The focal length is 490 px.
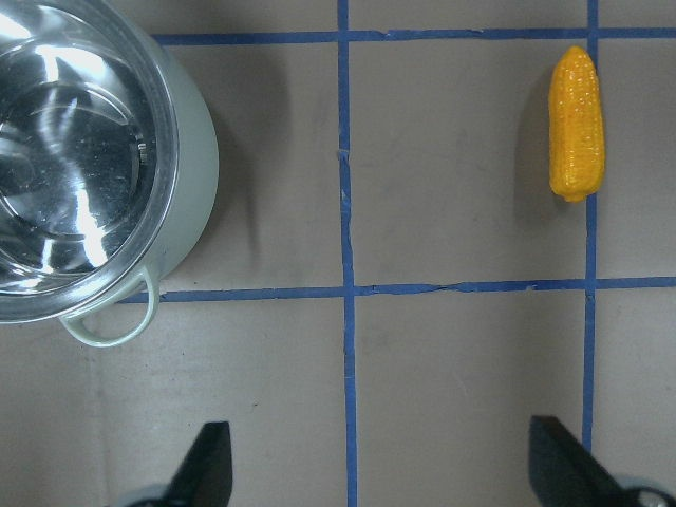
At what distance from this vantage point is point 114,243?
40.7 cm

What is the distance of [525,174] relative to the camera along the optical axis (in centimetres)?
46.7

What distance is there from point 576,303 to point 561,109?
0.186 m

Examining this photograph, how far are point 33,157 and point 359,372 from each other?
0.347 m

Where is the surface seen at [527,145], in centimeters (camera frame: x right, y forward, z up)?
(17.4, 46.5, 10.0)

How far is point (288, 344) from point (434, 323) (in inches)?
5.64

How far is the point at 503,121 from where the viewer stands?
46.2 cm

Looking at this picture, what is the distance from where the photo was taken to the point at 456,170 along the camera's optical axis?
46.5cm

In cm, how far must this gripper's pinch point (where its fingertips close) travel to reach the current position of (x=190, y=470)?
6.4

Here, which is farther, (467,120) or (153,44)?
(467,120)

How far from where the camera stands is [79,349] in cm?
46.8

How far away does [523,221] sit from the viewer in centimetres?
47.0

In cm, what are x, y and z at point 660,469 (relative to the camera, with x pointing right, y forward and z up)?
(32.2, 49.3, -22.4)

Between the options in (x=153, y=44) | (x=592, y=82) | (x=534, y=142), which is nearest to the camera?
(x=153, y=44)

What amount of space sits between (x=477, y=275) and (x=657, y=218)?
18.4cm

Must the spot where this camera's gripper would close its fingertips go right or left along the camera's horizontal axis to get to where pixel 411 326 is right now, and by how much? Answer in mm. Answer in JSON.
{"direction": "right", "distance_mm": 54}

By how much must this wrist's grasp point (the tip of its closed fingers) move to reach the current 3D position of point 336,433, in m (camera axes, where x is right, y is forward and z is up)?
(-0.019, 0.321, -0.121)

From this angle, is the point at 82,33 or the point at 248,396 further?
the point at 248,396

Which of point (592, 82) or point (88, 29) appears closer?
point (88, 29)

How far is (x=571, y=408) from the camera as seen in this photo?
486 millimetres

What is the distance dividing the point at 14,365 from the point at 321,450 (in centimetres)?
30.8

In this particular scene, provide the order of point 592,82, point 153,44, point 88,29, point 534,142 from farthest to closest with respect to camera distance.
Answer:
point 534,142, point 592,82, point 88,29, point 153,44

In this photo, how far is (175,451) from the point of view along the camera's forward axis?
1.568 ft

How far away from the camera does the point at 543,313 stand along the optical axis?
0.478 meters

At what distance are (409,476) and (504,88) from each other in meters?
0.390

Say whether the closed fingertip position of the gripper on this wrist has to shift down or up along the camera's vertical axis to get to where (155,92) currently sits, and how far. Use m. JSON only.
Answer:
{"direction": "up", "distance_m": 0.167}

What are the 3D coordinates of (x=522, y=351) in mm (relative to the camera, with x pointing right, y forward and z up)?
(175, 480, -99)
